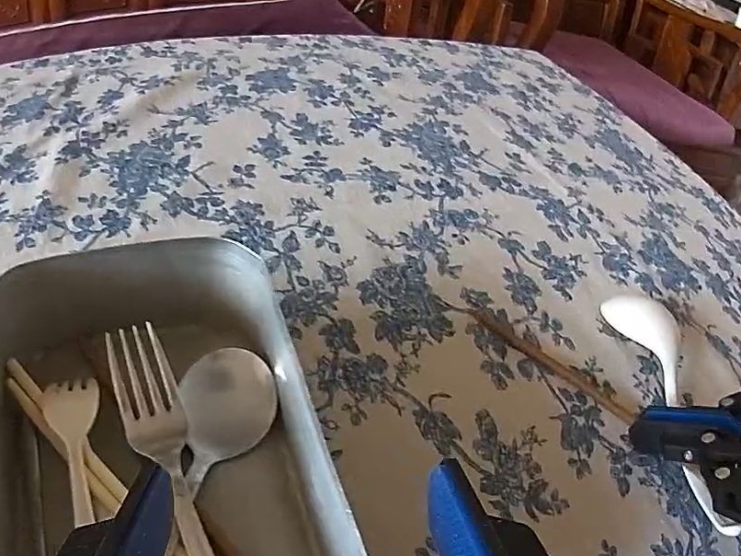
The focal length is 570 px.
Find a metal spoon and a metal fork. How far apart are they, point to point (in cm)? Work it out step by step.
Metal spoon: pixel (227, 392), depth ~ 23.6 cm
Metal fork: pixel (147, 404), depth ~ 23.2 cm
Gap in the image plane ~ 3.4 cm
Depth gap = 23.6 - 23.2 = 0.4 cm
Straight-line distance = sqrt(gap in the image plane**2 + depth gap**2) = sqrt(3.4**2 + 0.4**2) = 3.4 cm
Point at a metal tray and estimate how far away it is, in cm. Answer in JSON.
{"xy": [311, 432], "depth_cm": 18.9}
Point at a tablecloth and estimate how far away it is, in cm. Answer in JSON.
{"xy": [211, 145], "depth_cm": 40.8}
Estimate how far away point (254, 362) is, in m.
0.245
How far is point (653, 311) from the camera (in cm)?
28.3
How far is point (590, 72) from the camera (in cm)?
95.4
